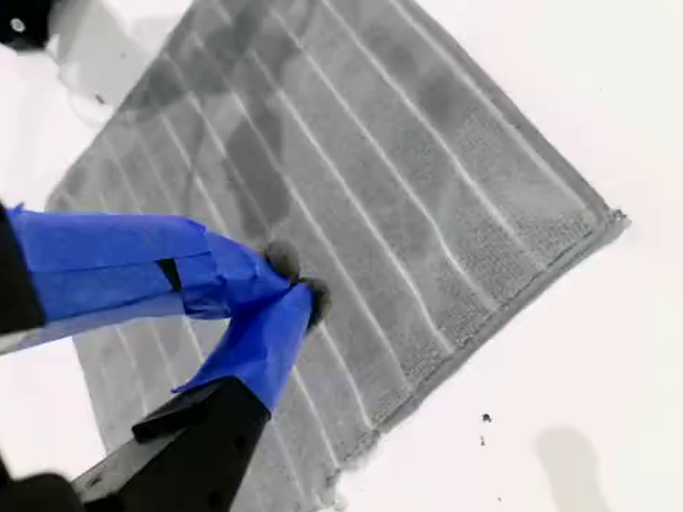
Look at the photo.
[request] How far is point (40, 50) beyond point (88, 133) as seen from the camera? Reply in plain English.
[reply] Around 0.074 m deeper.
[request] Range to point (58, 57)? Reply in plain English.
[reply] 0.519 m, roughly.
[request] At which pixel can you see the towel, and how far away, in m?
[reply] (427, 129), 0.275 m
